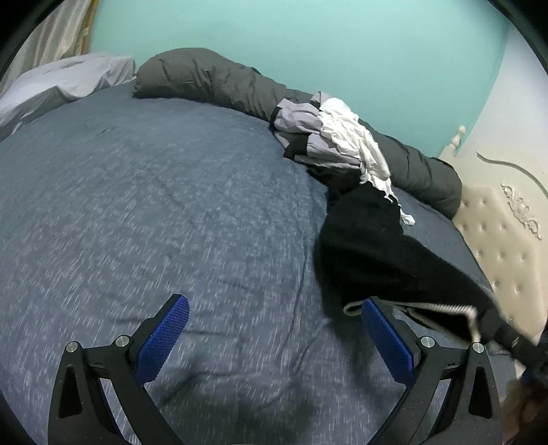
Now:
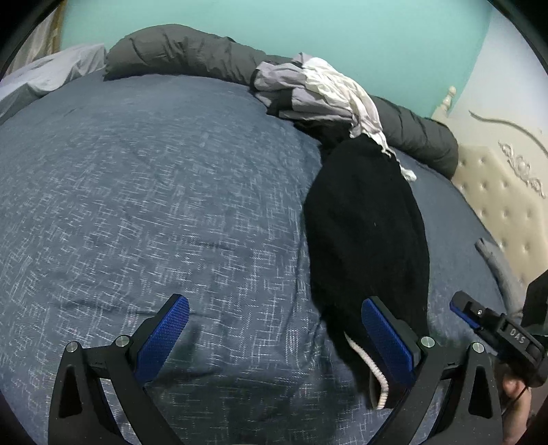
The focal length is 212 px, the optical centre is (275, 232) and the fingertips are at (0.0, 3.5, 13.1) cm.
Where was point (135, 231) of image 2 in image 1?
[176, 269]
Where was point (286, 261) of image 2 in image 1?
[288, 301]
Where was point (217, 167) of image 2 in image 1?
[239, 216]
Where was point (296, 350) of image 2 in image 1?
[288, 365]
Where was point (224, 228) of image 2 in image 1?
[244, 273]
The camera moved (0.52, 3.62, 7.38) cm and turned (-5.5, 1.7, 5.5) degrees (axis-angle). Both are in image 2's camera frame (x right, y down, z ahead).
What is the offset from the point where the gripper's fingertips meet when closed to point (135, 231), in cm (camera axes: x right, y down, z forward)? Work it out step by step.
In image 1: (176, 269)
Lens distortion: too large to triangulate
Estimated depth ≈ 16.7 cm
Right of the camera ≈ -13.2 cm
Down from the camera ≈ -0.1 cm
From the fingertips = (right, down, depth) - fingertips = (-13.2, -0.1, 16.7) - (0.0, 3.5, 13.1) = (-13.2, -3.6, 3.6) cm
Is that point where the fingertips would close? no
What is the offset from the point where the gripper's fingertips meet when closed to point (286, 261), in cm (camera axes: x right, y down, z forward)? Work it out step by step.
In image 1: (288, 301)
Lens distortion: too large to triangulate
Estimated depth ≈ 21.2 cm
Right of the camera = (x - centre x) * depth / focal length = (286 - 275) * 21.2 / 212 = 1.1 cm
Down from the camera = (y - centre y) * depth / focal length = (261 - 232) * 21.2 / 212 = 2.9 cm
From the fingertips = (right, down, depth) - fingertips = (1.1, 2.9, 21.2) - (0.0, 3.5, 13.1) = (1.1, -0.6, 8.1) cm
Is that point where the fingertips would close? no
